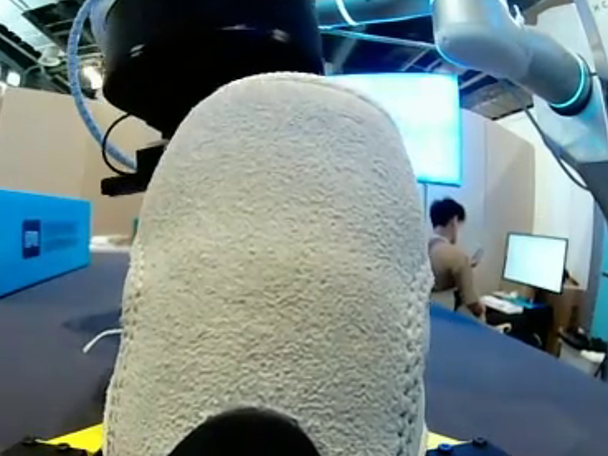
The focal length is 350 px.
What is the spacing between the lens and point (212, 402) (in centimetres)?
4.9

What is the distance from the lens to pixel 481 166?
2.340 m

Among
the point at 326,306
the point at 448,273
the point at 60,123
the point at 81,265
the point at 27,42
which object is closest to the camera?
the point at 326,306

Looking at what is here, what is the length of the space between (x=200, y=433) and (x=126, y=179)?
136 mm

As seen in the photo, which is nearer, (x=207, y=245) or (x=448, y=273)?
(x=207, y=245)

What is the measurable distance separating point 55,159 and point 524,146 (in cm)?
381.4

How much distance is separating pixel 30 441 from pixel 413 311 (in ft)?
0.303

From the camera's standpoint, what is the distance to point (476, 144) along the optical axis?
2323 mm

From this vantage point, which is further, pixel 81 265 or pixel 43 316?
pixel 81 265

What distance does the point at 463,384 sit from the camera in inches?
8.92

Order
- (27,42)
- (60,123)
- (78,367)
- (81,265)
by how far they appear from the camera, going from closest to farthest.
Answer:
(78,367) < (81,265) < (60,123) < (27,42)

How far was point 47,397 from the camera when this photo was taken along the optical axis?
5.42 inches

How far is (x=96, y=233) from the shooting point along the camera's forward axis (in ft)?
7.746

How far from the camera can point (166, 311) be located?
5.6 cm

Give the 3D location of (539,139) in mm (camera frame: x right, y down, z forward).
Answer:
(2192, -916, 2647)

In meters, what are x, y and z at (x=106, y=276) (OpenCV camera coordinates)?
(-0.340, 0.075, 0.532)

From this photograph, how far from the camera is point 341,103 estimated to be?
7.1 centimetres

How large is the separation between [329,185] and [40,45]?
20.370 ft

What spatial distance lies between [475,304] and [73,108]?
10.185 feet

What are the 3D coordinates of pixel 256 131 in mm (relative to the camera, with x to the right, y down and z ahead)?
(-9, -19, 66)

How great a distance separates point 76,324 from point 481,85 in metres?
4.509

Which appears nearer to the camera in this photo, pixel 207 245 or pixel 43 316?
pixel 207 245

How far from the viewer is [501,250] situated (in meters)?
2.440
